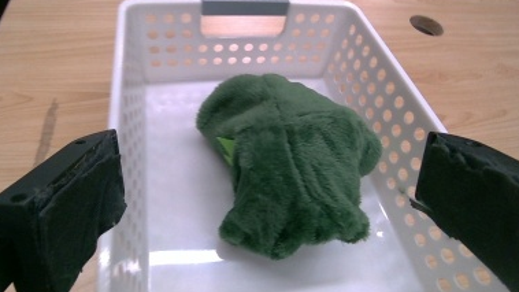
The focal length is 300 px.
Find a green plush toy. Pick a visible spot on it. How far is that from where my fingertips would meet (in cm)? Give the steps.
Where the fingertips would meet: at (263, 155), depth ≈ 11.4 cm
Green plush toy: at (295, 143), depth ≈ 18.4 cm
Ahead = object depth - fingertip depth = 18.4 - 11.4 = 7.0 cm
Right of the fingertips ≈ 2.5 cm
Down from the fingertips ≈ -0.3 cm
Straight-line distance = √(ahead² + right² + down²) = √(7.0² + 2.5² + (-0.3)²) = 7.4 cm
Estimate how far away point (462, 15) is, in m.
0.46
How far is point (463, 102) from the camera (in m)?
0.34
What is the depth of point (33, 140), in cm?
24.5
